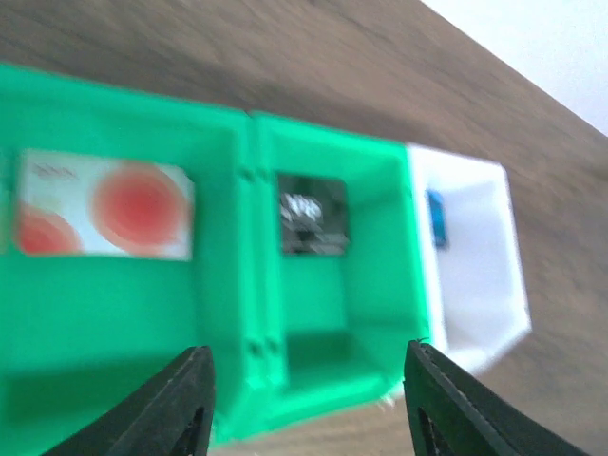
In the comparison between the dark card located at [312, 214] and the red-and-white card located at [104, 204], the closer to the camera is the red-and-white card.
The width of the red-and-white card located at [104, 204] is 5.6 cm.
